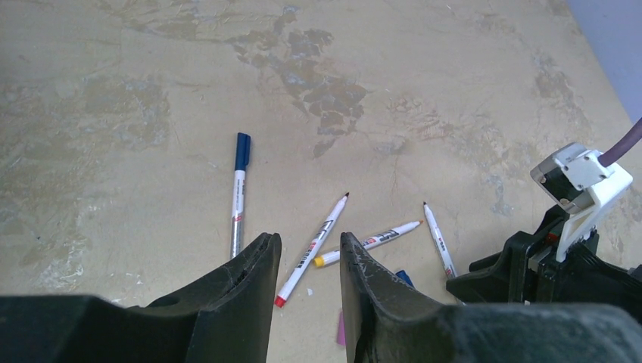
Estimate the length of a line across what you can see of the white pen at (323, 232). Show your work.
Real size ~ 13.2 cm
Opposite edges: (277, 305), (348, 193)
Size in pixels = sqrt((348 - 277)**2 + (305 - 193)**2) = 133 px
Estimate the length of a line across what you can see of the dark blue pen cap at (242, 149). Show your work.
Real size ~ 3.7 cm
Opposite edges: (241, 169), (244, 134)
Size in pixels = sqrt((244 - 241)**2 + (169 - 134)**2) = 35 px
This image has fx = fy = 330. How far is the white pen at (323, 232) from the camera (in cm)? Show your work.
Distance = focal length * real size / size in pixels = 330 * 13.2 / 133 = 32.8 cm
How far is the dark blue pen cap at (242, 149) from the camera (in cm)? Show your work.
Distance = focal length * real size / size in pixels = 330 * 3.7 / 35 = 34.9 cm
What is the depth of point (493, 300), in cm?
29.1
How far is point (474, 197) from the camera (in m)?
0.406
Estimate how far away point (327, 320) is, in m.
0.312
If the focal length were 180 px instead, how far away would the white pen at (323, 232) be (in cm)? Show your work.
Distance = focal length * real size / size in pixels = 180 * 13.2 / 133 = 17.9 cm
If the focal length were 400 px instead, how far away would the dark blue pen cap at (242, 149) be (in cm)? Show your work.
Distance = focal length * real size / size in pixels = 400 * 3.7 / 35 = 42.3 cm
